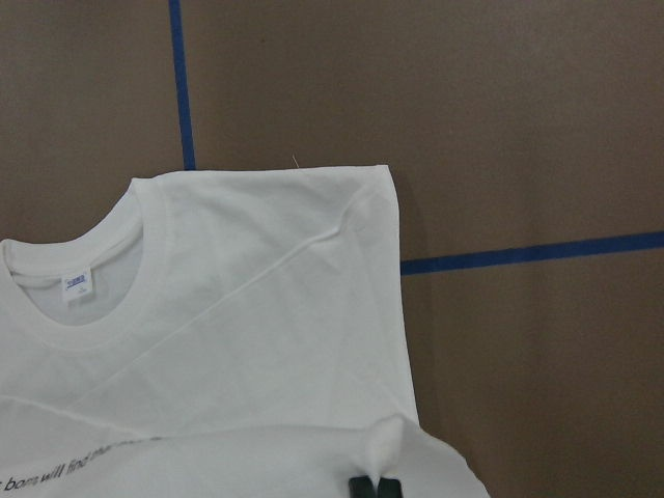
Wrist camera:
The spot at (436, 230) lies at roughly thirty-three centimetres from the camera.
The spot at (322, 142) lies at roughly thirty-six centimetres from the camera.
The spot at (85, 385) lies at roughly forty centimetres from the camera.
